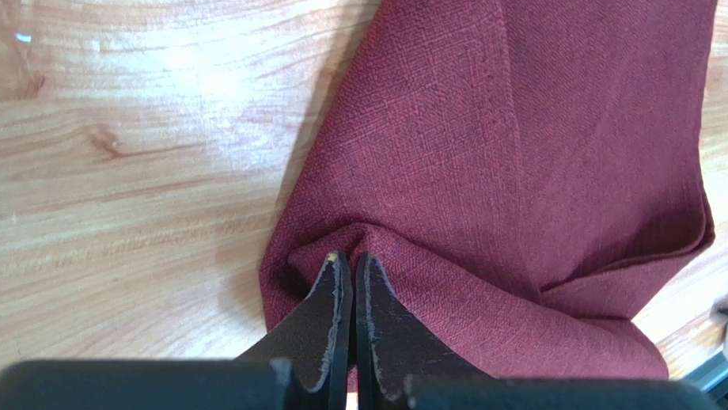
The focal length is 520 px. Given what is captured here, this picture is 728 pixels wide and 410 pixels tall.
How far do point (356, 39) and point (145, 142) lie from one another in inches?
2.51

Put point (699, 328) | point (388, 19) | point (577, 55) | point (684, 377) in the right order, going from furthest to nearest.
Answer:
point (684, 377)
point (699, 328)
point (577, 55)
point (388, 19)

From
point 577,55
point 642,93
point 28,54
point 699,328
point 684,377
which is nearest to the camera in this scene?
point 28,54

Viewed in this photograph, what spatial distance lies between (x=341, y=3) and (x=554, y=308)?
0.189 meters

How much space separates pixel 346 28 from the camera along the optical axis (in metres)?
0.142

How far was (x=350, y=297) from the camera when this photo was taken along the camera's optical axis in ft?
0.361

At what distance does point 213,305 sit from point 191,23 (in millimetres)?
78

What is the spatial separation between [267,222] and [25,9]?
7.7 centimetres

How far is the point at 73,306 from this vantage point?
0.415ft

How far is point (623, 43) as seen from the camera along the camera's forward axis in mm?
212

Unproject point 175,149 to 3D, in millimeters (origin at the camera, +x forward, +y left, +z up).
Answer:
(127, 47, 14)

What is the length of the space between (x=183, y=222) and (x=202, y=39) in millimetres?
47

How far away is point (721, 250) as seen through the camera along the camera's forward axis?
38.6 centimetres

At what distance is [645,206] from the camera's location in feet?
0.900

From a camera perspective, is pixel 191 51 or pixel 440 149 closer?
pixel 191 51

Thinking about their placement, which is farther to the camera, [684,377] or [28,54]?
[684,377]

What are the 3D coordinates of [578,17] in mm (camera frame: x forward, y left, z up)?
(191, -80, 70)

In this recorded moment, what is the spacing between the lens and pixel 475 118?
0.172 meters

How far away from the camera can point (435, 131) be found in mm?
166

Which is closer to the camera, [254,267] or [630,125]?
[254,267]

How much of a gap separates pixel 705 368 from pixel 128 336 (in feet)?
1.714

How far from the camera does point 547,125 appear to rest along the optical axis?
0.668 feet

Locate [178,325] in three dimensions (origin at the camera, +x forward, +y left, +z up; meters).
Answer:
(0.146, 0.053, -0.034)
